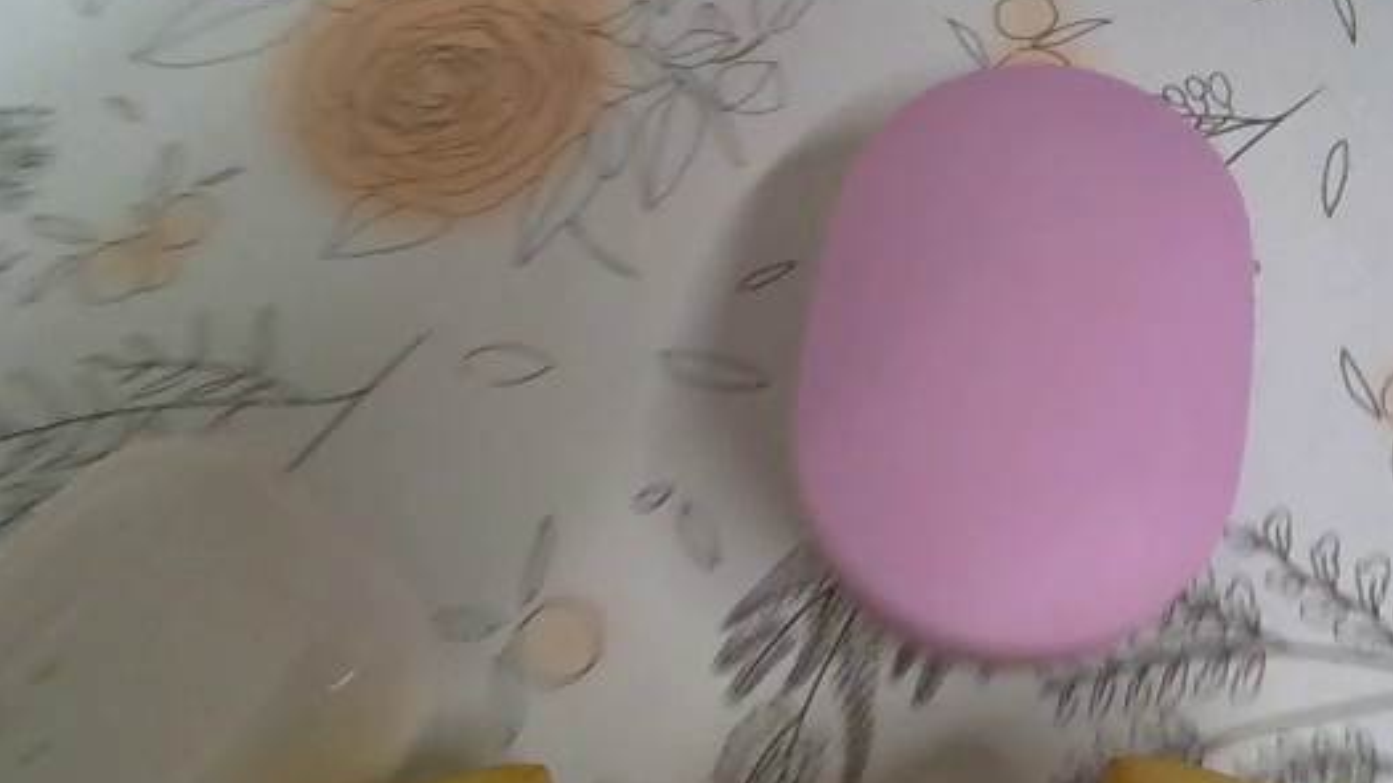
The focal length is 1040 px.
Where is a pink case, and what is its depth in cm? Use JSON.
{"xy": [1025, 364], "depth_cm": 9.2}
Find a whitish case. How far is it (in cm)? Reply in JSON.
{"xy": [176, 630], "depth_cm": 9.3}
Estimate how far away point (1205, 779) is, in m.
0.085
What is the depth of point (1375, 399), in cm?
11.5
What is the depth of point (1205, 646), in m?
0.107
